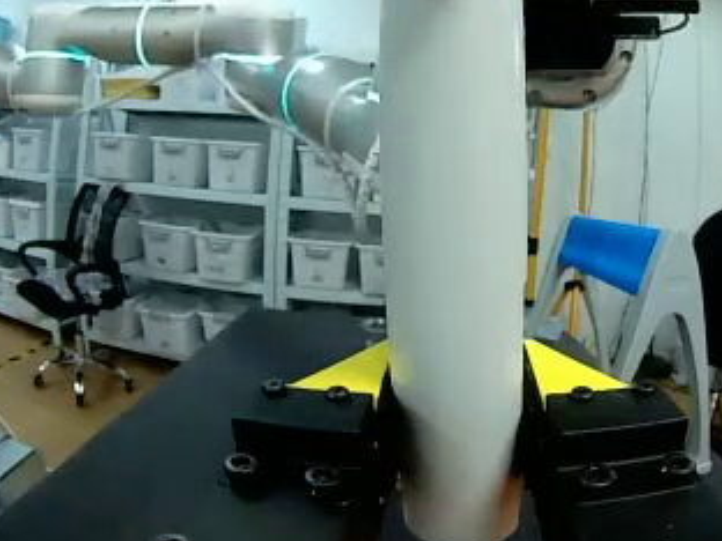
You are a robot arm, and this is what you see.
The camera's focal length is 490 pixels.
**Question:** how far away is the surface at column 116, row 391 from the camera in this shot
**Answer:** It's roughly 2.11 m from the lens.

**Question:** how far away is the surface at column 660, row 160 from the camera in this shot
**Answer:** It's roughly 2.50 m from the lens.

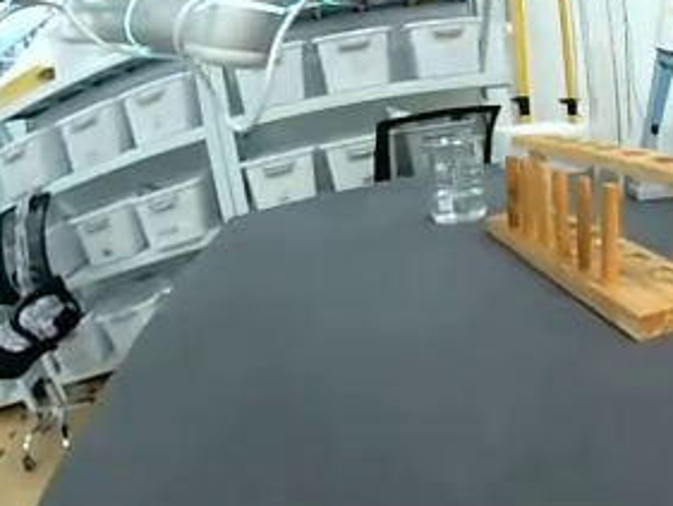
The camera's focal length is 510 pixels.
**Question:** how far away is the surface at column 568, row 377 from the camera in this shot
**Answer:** It's roughly 0.20 m from the lens.

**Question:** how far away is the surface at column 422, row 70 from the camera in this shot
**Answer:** It's roughly 1.91 m from the lens.

